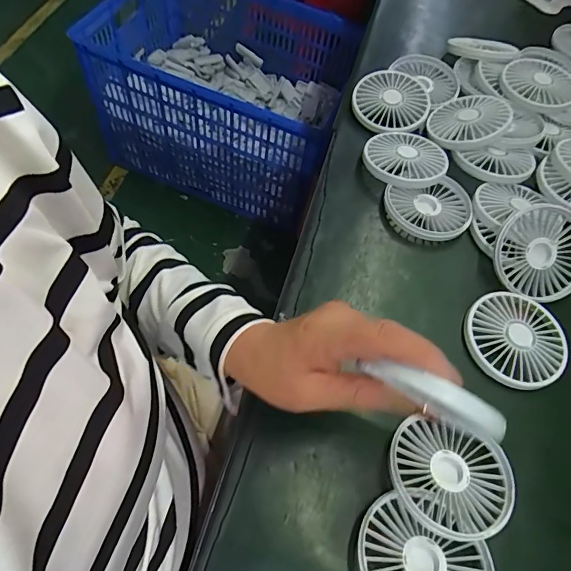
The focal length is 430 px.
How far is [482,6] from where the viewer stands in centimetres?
74.7

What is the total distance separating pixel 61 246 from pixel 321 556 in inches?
9.95

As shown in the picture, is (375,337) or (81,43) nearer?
(375,337)

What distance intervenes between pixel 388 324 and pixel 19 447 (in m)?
0.181

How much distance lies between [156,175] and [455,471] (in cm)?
121.0

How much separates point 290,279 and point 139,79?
0.855 metres

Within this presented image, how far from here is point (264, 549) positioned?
28.4cm

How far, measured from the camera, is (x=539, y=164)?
0.463 meters

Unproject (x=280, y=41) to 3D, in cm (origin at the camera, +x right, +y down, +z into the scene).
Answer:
(-1.4, -70.4, 126.4)

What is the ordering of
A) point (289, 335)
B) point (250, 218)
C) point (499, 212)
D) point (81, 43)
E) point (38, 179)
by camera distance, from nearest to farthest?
point (38, 179)
point (289, 335)
point (499, 212)
point (81, 43)
point (250, 218)

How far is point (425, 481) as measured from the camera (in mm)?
301

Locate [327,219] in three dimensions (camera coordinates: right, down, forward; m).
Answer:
(0.041, -0.064, 0.421)

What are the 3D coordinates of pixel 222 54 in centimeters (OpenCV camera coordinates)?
(-18.6, -68.9, 130.9)

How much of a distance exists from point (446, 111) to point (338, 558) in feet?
1.543

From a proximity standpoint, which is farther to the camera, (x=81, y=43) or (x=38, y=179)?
(x=81, y=43)

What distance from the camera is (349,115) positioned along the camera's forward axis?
49.9 cm

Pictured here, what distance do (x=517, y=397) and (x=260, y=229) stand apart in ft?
3.308

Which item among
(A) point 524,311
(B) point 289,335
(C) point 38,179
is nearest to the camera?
(C) point 38,179

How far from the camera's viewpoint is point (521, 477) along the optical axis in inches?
13.33

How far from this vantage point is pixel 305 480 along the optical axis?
0.307 meters

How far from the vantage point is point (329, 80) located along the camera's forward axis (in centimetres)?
128.2

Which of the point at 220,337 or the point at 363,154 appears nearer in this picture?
the point at 220,337

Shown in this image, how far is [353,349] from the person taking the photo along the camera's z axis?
0.232 metres
